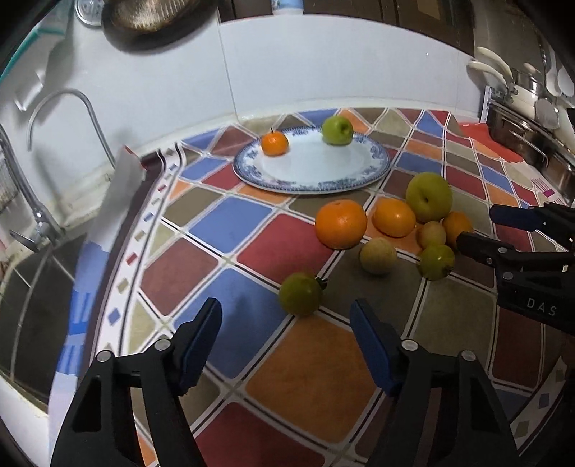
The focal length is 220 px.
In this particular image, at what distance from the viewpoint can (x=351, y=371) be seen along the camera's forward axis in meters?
0.11

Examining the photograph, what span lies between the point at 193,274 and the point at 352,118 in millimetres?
386

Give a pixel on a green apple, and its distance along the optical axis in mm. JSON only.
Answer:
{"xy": [337, 130], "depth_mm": 291}

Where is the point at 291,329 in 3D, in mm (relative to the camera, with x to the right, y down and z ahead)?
(4, 56, 137)

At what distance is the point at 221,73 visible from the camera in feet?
0.95

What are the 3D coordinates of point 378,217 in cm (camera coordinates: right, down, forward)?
(7.9, -2.3, 17.4)

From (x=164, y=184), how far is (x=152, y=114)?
15.4 centimetres

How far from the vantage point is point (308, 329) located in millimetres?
136

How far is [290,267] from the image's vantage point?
0.17 meters

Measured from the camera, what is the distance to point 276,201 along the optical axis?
0.765 feet

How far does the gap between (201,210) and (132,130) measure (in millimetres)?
279

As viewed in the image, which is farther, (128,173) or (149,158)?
(149,158)

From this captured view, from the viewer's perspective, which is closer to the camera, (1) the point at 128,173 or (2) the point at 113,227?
(2) the point at 113,227

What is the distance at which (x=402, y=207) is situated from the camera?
166 millimetres

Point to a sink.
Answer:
(32, 287)

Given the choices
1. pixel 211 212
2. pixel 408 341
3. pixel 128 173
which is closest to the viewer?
pixel 408 341

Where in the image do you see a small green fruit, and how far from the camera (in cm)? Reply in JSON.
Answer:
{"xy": [301, 293], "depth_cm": 13.1}

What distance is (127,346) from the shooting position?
0.13 meters

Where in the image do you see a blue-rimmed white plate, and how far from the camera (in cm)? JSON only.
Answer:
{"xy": [374, 171], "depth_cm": 23.8}

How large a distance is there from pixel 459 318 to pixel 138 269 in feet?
0.95

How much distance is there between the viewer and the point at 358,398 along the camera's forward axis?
0.10m
